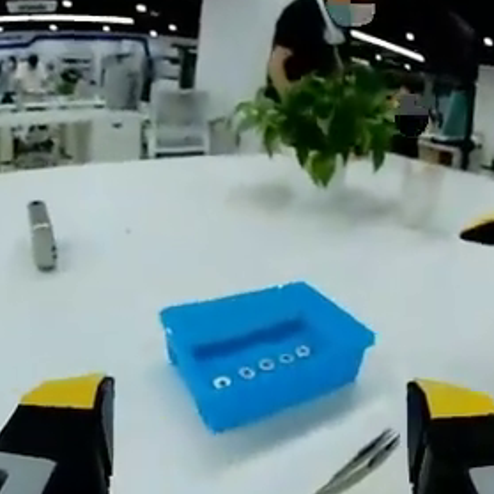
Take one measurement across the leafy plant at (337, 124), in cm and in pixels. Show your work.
True size: about 31.5 cm
Endpoints: (264, 148), (394, 106)
Size in the image = sqrt((394 - 264)^2 + (148 - 106)^2) = 137 px
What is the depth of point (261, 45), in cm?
312.3
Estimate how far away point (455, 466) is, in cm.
5.6
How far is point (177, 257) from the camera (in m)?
0.544
